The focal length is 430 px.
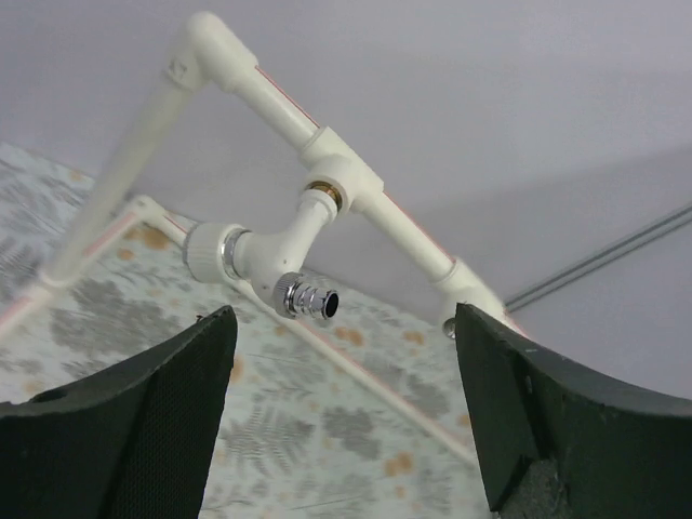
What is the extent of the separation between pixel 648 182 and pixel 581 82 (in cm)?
30.5

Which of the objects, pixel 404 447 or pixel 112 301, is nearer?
pixel 112 301

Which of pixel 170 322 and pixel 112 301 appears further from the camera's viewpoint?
pixel 170 322

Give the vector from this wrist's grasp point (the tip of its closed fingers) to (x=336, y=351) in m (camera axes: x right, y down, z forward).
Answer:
(-0.026, 0.145, 0.614)

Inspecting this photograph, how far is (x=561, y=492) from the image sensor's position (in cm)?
7.6

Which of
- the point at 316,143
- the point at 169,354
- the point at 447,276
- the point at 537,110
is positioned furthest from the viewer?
the point at 537,110

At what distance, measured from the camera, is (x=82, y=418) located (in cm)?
6.2

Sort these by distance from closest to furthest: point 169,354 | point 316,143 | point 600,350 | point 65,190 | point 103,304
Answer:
point 169,354 → point 316,143 → point 103,304 → point 65,190 → point 600,350

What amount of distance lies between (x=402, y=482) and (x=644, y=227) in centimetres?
71.1

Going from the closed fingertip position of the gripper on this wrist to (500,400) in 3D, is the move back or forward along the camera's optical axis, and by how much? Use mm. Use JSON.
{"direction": "back", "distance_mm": 45}

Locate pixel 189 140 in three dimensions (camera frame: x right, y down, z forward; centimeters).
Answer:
(-22.6, -16.8, 58.6)

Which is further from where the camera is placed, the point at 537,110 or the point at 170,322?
the point at 537,110

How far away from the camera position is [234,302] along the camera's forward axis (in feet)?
2.208

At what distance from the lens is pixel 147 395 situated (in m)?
0.082

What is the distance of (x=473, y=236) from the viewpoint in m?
0.833

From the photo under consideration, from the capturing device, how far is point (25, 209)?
524mm

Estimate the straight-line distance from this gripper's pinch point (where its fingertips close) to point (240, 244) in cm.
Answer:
11.1

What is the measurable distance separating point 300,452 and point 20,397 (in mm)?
351

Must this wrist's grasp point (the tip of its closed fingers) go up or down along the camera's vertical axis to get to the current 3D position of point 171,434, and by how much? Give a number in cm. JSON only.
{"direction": "down", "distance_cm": 1.9}

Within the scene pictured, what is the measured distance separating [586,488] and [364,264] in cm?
79.1

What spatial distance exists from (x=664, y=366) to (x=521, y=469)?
89.8cm

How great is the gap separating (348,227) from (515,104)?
1.101ft

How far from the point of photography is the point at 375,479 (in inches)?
26.84

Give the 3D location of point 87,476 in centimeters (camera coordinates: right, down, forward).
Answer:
(-4.0, 3.3, 6.4)

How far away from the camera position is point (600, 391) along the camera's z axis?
0.240 ft

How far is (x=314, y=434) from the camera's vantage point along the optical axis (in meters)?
0.646

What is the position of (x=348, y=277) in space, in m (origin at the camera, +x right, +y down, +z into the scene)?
(-0.008, 0.035, 0.889)
